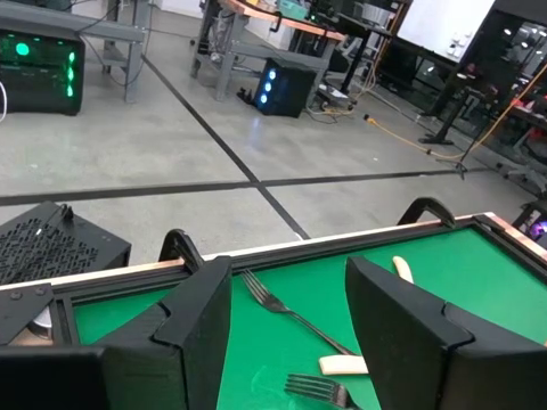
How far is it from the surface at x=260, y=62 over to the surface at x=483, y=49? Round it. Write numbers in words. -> two hundred twenty-three centimetres
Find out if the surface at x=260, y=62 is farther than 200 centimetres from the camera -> yes
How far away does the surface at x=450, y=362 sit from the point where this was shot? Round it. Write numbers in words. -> six centimetres
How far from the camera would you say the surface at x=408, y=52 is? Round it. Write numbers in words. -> five hundred ten centimetres
